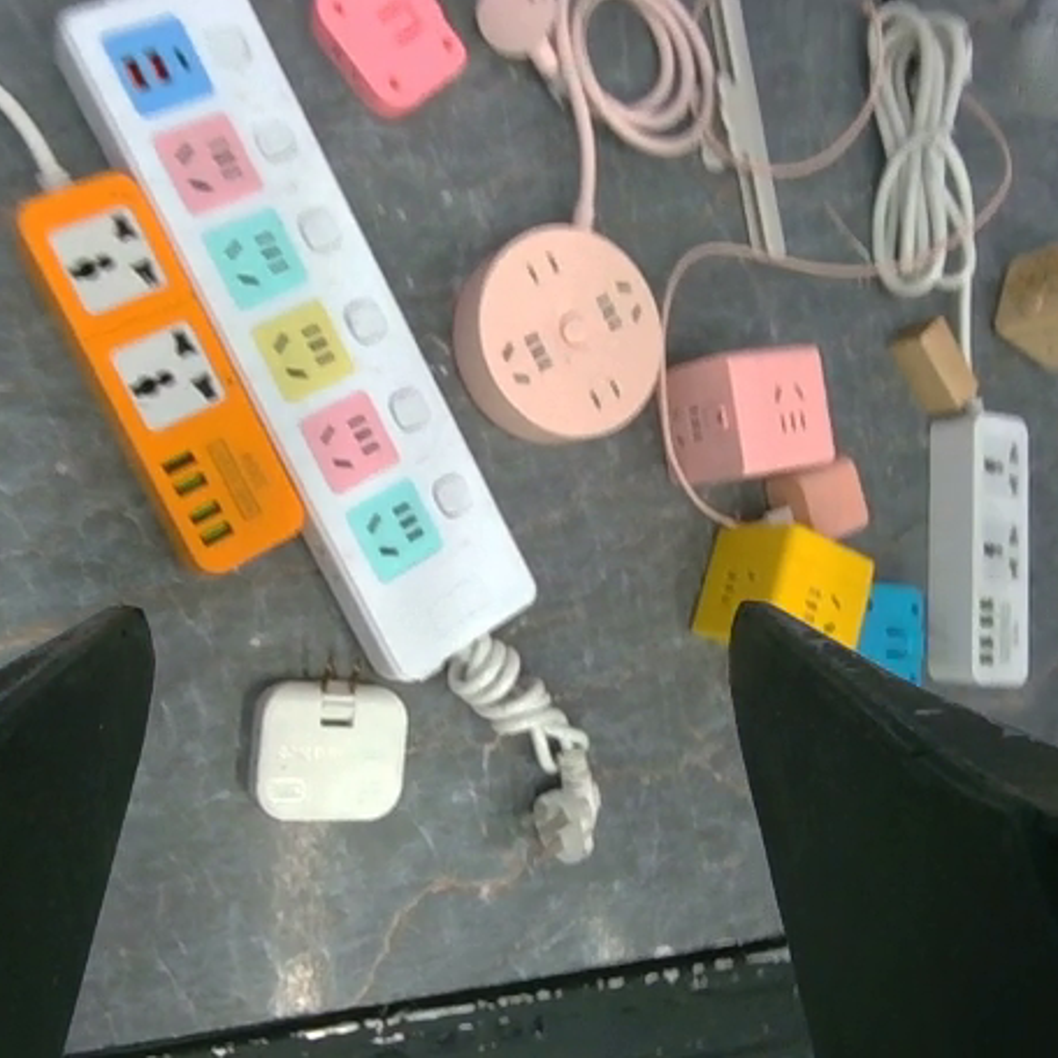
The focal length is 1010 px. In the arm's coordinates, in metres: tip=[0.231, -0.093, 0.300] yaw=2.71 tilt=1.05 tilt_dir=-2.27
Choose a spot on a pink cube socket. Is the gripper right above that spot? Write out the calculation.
Pink cube socket: at (743, 395)
Where the gripper would land: (153, 622)
Error right in the image ≈ 0.259 m
Error up in the image ≈ 0.104 m
Image right, in the arm's axes = (cos(yaw), sin(yaw)) = (cos(2.71), sin(2.71)) = (-0.908, 0.418)
Image up, in the arm's axes = (-sin(yaw), cos(yaw)) = (-0.418, -0.908)
Move = error right * image right + error up * image up = 0.259 * (-0.908, 0.418) + 0.104 * (-0.418, -0.908) = (-0.279, 0.014) m
New position = tip + move = (0.231, -0.093) + (-0.279, 0.014) = (-0.048, -0.079) m
Distance to move = sqrt((-0.279)^2 + 0.014^2) = 0.279 m
Lined up (within 0.02 m)? 0.279 >= 0.02, so no
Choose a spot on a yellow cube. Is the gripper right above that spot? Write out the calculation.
Yellow cube: at (785, 569)
Where the gripper would land: (153, 622)
Error right in the image ≈ 0.291 m
Error up in the image ≈ 0.023 m
Image right, in the arm's axes = (cos(yaw), sin(yaw)) = (cos(2.71), sin(2.71)) = (-0.908, 0.418)
Image up, in the arm's axes = (-sin(yaw), cos(yaw)) = (-0.418, -0.908)
Move = error right * image right + error up * image up = 0.291 * (-0.908, 0.418) + 0.023 * (-0.418, -0.908) = (-0.274, 0.101) m
New position = tip + move = (0.231, -0.093) + (-0.274, 0.101) = (-0.043, 0.008) m
Distance to move = sqrt((-0.274)^2 + 0.101^2) = 0.292 m
Lined up (within 0.02 m)? 0.292 >= 0.02, so no
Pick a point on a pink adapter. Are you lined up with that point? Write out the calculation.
Pink adapter: at (395, 49)
Where the gripper would land: (153, 622)
Error right in the image ≈ 0.098 m
Error up in the image ≈ 0.259 m
Image right, in the arm's axes = (cos(yaw), sin(yaw)) = (cos(2.71), sin(2.71)) = (-0.908, 0.418)
Image up, in the arm's axes = (-sin(yaw), cos(yaw)) = (-0.418, -0.908)
Move = error right * image right + error up * image up = 0.098 * (-0.908, 0.418) + 0.259 * (-0.418, -0.908) = (-0.197, -0.194) m
New position = tip + move = (0.231, -0.093) + (-0.197, -0.194) = (0.034, -0.287) m
Distance to move = sqrt((-0.197)^2 + (-0.194)^2) = 0.276 m
Lined up (within 0.02 m)? 0.276 >= 0.02, so no
